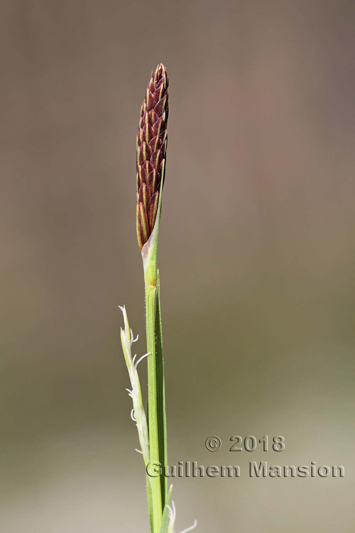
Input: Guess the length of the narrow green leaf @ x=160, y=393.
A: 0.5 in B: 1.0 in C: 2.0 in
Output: B: 1.0 in
